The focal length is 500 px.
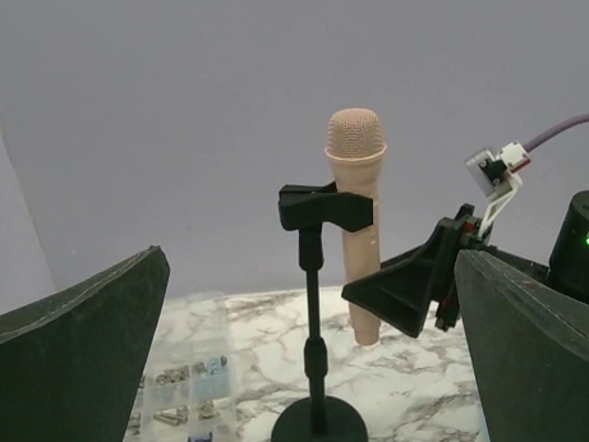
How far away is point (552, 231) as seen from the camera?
2.587 feet

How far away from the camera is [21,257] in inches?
27.93

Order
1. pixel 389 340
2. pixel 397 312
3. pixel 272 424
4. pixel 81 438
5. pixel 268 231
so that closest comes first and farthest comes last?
pixel 81 438, pixel 397 312, pixel 272 424, pixel 389 340, pixel 268 231

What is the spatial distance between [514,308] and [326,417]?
0.497 m

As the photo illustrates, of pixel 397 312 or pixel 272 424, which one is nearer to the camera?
pixel 397 312

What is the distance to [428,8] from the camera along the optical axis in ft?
2.023

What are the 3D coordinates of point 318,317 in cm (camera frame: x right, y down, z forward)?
(2.4, 9.2, 48.5)

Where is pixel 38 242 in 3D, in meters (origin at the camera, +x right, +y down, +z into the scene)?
(-0.372, 0.030, 0.760)

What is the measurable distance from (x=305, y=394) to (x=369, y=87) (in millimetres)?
408

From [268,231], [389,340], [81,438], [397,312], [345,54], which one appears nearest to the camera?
[81,438]

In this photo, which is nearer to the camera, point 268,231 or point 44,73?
point 44,73

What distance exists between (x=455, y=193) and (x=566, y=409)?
0.707 m

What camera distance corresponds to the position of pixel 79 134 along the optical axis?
68.8 centimetres

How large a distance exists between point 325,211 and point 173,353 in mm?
397

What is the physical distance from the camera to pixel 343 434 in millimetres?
560

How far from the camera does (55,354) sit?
0.317 ft

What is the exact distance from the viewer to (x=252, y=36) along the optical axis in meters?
0.631

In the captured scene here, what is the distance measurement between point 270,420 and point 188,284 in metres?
0.287

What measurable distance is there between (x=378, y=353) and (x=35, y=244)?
515 mm

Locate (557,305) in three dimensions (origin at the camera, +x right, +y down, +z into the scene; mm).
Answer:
(51, 17, 94)

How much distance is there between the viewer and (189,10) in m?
0.615

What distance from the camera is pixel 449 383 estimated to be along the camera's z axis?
0.631m

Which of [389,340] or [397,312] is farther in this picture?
[389,340]
